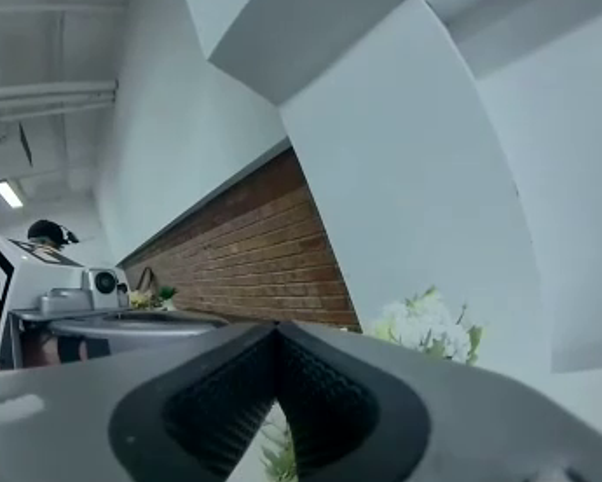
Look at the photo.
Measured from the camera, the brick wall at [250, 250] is 1224 mm away.
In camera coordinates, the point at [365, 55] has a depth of 408 mm.
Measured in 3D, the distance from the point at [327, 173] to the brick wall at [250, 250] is 741 mm.
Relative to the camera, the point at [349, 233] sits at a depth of 591 mm.
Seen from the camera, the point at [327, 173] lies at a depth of 573 mm.
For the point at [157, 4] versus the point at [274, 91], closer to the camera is the point at [274, 91].
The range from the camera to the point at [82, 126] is 2229 mm.
